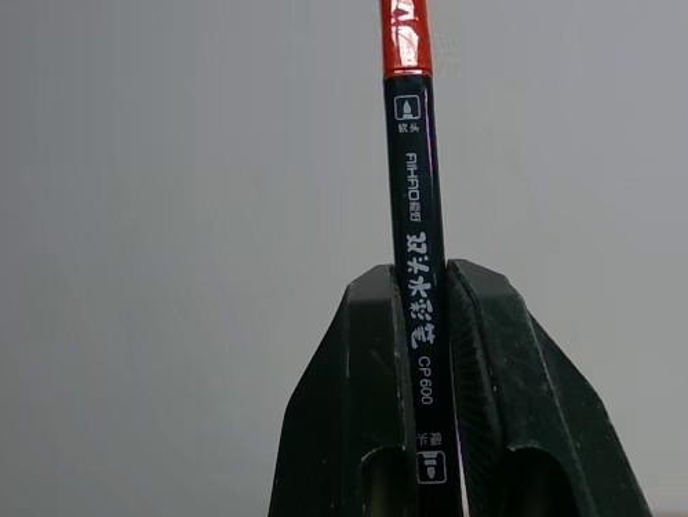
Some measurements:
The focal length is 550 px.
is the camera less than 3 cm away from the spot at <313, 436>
no
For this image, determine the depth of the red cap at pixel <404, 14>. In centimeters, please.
10.0 cm
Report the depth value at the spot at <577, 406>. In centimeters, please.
6.4 cm
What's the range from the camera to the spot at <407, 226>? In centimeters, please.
9.4 cm
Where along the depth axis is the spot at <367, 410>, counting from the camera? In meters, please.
0.064 m
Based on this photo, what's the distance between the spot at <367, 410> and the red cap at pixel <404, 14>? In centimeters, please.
7.4 cm
